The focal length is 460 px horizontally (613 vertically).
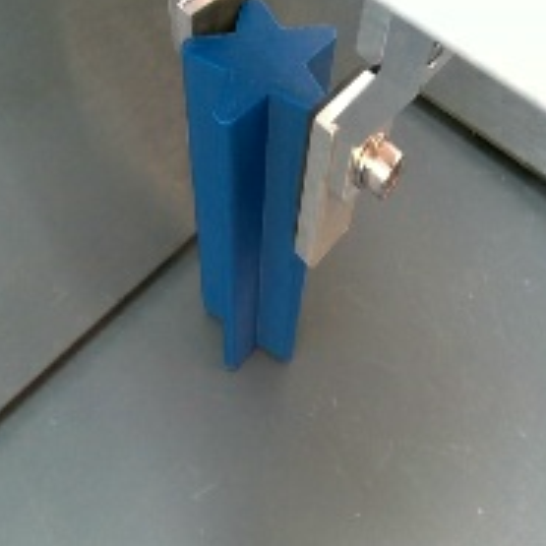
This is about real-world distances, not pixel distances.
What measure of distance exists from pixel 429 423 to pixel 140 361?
0.12m

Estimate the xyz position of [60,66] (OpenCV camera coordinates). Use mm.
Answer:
(-87, -63, 181)

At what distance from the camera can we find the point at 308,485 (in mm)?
175

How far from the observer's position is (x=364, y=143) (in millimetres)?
112

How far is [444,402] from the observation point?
0.19 metres

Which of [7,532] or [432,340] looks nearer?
[7,532]

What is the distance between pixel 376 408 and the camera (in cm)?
19.1

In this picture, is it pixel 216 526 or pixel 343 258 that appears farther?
pixel 343 258

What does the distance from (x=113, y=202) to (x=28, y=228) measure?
36 millimetres

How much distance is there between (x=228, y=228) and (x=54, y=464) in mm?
103

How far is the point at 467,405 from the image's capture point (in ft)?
0.64

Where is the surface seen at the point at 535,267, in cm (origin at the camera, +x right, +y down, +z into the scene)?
(12.4, -0.2, 22.8)

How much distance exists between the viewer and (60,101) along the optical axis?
182 mm

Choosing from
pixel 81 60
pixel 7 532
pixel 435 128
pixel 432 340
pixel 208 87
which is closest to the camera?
pixel 208 87

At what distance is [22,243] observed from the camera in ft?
0.57

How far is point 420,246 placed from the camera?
0.23m

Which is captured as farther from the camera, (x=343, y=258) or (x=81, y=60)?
(x=343, y=258)

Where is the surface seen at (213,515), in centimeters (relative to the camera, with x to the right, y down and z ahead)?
(-2.2, 6.7, 16.8)

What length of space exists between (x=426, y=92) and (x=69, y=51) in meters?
0.20

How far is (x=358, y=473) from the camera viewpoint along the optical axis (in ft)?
0.58

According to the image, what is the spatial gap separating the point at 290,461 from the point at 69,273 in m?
0.11

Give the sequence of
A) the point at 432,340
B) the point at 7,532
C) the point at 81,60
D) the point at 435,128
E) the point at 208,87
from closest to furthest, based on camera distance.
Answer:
the point at 208,87
the point at 7,532
the point at 81,60
the point at 432,340
the point at 435,128

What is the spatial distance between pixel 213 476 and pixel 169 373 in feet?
0.13
